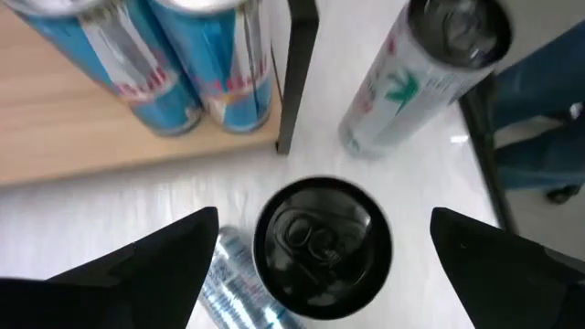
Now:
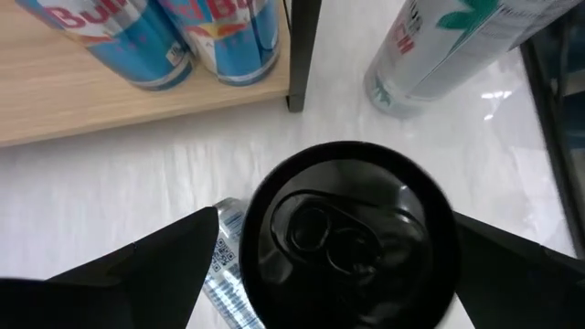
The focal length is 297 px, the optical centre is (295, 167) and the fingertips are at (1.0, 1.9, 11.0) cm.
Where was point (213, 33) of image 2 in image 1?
[226, 99]
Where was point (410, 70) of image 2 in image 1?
[371, 126]
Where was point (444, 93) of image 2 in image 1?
[399, 142]
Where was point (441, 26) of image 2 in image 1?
[387, 97]
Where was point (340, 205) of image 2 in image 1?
[317, 216]
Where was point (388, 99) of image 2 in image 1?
[358, 145]
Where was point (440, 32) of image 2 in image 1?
[387, 101]
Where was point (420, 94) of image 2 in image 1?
[381, 142]
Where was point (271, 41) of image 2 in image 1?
[266, 102]
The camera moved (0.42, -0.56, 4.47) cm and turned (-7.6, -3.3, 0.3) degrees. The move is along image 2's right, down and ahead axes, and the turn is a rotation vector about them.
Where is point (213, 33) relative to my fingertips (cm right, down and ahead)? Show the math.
Same point in image 1: (226, 99)
Lens distortion: small
Without the rotation = (226, 99) rotated by (7.6, 3.3, -0.3) degrees = (241, 57)
Disparity in x = 241 - 213 = 28 px
Pixels from centre = 241 - 295 = -54 px
Depth = (focal length * move right - pixels from centre * move ahead) / disparity = (297 * 0.42 - (-54) * 4.47) / 28 = (124.74 - (-241.38)) / 28 = 366.12 / 28 = 13.1 cm
Right of the camera = (x - centre x) * depth / focal length = (213 - 295) * 13.1 / 297 = -3.6 cm
Down from the camera = (y - centre y) * depth / focal length = (33 - 167) * 13.1 / 297 = -5.9 cm
From the fingertips = (right, down, depth) - fingertips = (-3.6, -5.9, 13.1) - (1.0, 1.9, 11.0) = (-4.6, -7.8, 2.1) cm
Between the fingers? no
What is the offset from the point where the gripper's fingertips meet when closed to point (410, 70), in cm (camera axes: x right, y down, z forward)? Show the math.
Same point in image 1: (371, 126)
Lens distortion: small
Without the rotation = (371, 126) rotated by (7.6, 3.3, -0.3) degrees = (392, 83)
Disparity in x = 392 - 410 = -18 px
Pixels from centre = 392 - 295 = 97 px
Depth = (focal length * move right - pixels from centre * move ahead) / disparity = (297 * 0.42 - 97 * 4.47) / (-18) = (124.74 - 433.59) / (-18) = -308.85 / (-18) = 17.2 cm
Right of the camera = (x - centre x) * depth / focal length = (410 - 295) * 17.2 / 297 = 6.7 cm
Down from the camera = (y - centre y) * depth / focal length = (70 - 167) * 17.2 / 297 = -5.6 cm
From the fingertips = (right, down, depth) - fingertips = (6.7, -5.6, 17.2) - (1.0, 1.9, 11.0) = (5.7, -7.5, 6.2) cm
Between the fingers? no
